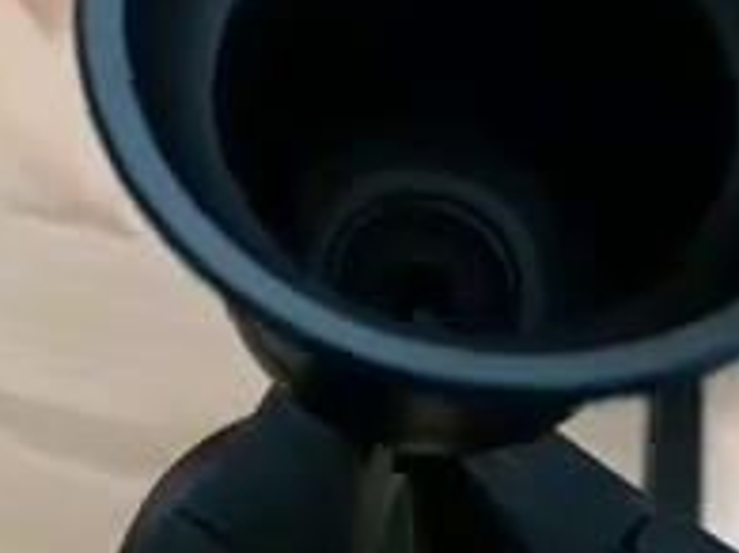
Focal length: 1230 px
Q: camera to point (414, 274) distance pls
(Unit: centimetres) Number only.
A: 10.9
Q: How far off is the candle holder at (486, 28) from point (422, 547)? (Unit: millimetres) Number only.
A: 41
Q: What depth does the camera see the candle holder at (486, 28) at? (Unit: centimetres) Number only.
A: 9.5
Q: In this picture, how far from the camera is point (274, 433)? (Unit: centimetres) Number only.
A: 8.8
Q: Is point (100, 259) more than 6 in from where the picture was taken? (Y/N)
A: Y.
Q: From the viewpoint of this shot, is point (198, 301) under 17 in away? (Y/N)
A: Y.
